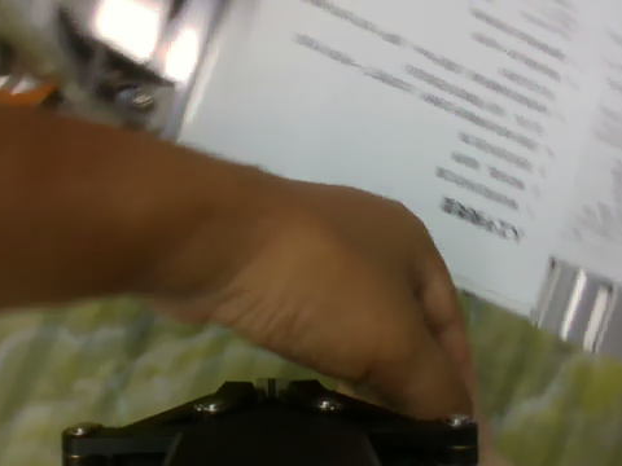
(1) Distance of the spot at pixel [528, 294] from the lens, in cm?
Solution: Depth: 33.6 centimetres.
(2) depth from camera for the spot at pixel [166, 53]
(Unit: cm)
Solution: Somewhere near 29.3 centimetres.
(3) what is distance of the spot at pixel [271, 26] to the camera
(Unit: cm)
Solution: Close to 30.4 centimetres.
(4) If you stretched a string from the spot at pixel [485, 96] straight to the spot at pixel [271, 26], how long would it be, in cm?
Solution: My estimate is 12.4 centimetres.
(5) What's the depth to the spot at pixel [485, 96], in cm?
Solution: 33.0 centimetres from the camera.
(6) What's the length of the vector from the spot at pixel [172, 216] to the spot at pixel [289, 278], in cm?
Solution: My estimate is 3.4 centimetres.
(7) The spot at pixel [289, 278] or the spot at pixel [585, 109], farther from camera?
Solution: That would be the spot at pixel [585, 109].
